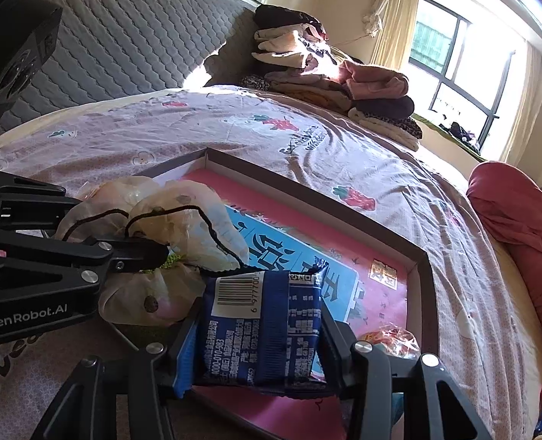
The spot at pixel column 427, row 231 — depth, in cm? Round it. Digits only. 33
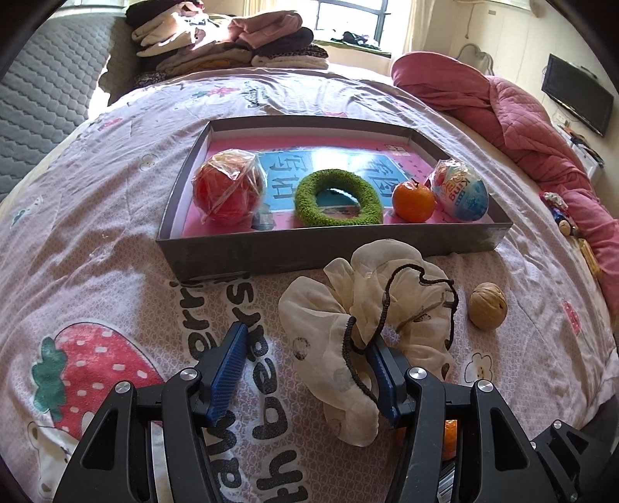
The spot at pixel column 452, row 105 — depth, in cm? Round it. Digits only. 58
